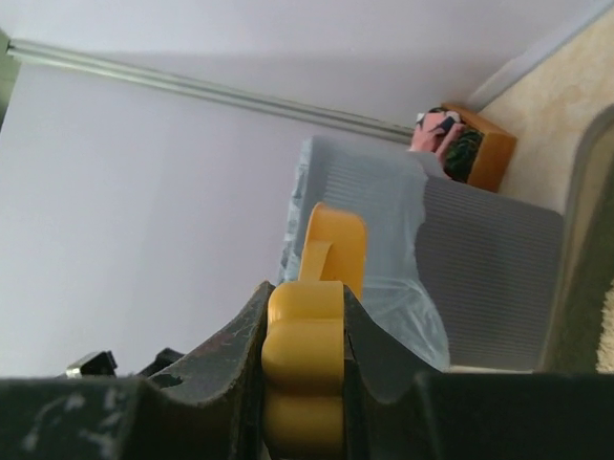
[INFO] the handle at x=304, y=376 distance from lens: 9.8 cm.
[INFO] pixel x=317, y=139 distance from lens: 47.9 cm.
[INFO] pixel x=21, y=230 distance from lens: 94.7 cm.
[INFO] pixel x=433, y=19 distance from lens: 64.8 cm.
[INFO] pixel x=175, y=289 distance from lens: 96.3 cm.
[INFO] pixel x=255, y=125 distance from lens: 101.9 cm.
